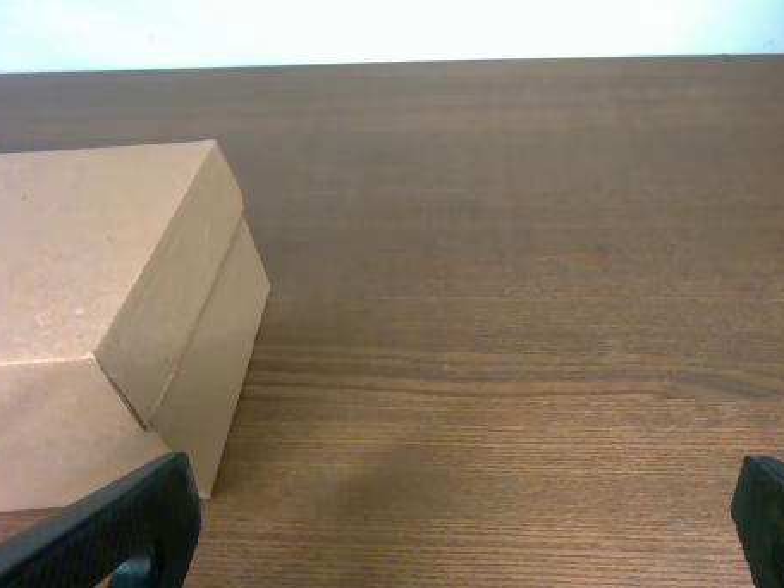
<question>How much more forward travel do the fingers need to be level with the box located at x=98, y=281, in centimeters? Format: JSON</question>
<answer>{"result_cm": 10.4}</answer>
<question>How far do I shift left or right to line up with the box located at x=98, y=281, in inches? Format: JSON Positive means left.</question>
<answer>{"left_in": 5.2}</answer>
